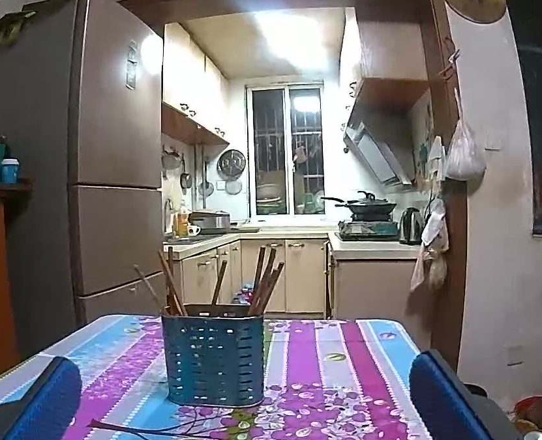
Depth reading at the spot at x=217, y=65?
Options: 3.53 m | 0.80 m | 7.42 m | 1.68 m
Answer: 3.53 m
Depth estimate for the spot at x=527, y=280, please.
Options: 1.59 m | 3.27 m
Answer: 1.59 m
Which is nearer to us in this shot, the spot at x=306, y=262 or the spot at x=209, y=34?
Options: the spot at x=306, y=262 | the spot at x=209, y=34
Answer: the spot at x=209, y=34
I'd like the distance from the camera to the spot at x=289, y=409.
Options: 1.13 m | 0.54 m
Answer: 0.54 m
Tell me how far into the scene the spot at x=372, y=371 sits, measured from the camera.
Options: 0.35 m | 0.10 m | 0.18 m | 0.66 m
Answer: 0.66 m
How far is the spot at x=337, y=257 from me, looking through this camera?
Options: 0.91 m | 1.97 m
Answer: 1.97 m
